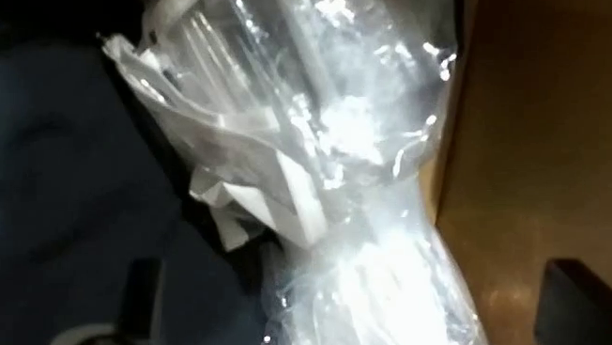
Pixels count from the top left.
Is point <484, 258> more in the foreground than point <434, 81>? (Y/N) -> N
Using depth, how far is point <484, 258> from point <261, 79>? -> roughly 12.6 cm
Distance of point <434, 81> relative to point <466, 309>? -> roughly 8.6 cm
